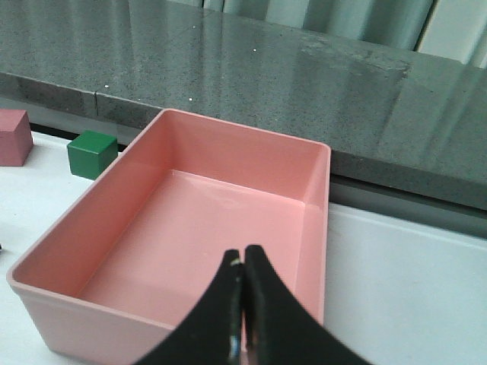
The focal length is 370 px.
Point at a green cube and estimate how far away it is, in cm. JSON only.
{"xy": [93, 150], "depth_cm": 51.8}
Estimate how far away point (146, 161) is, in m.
0.487
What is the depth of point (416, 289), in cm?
45.4
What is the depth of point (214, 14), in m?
1.033
